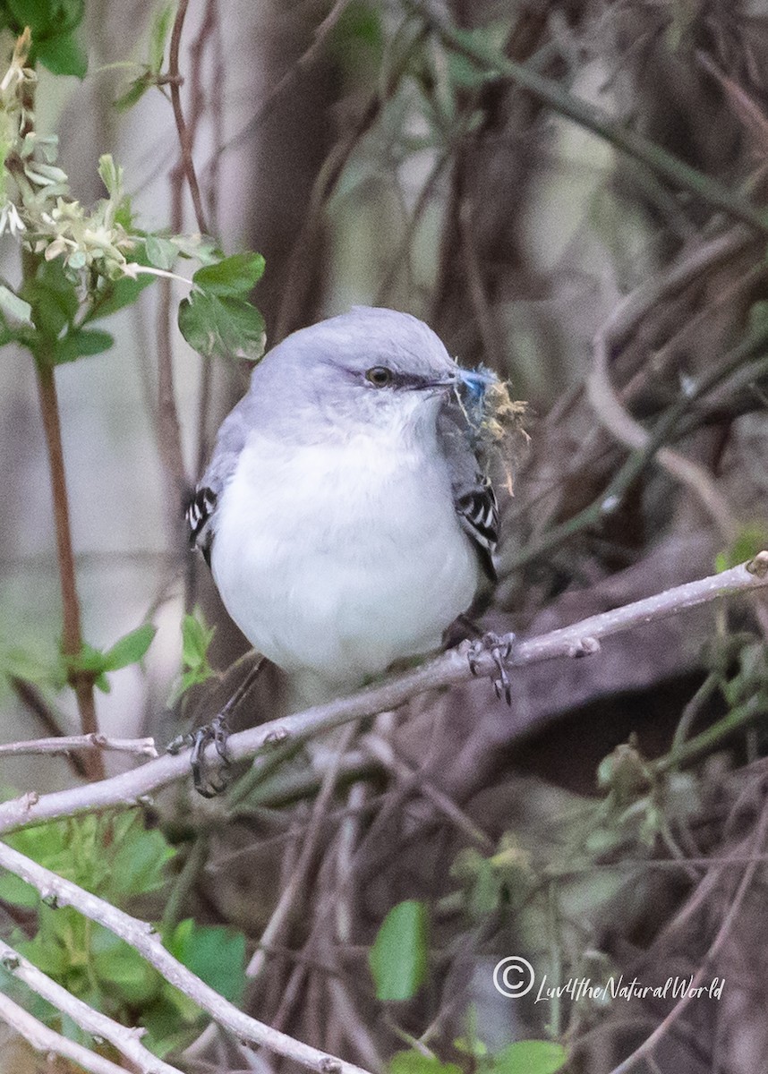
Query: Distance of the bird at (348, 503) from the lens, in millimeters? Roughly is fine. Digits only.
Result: 412
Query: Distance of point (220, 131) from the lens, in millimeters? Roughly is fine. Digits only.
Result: 497
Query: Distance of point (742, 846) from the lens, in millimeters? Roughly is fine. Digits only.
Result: 487
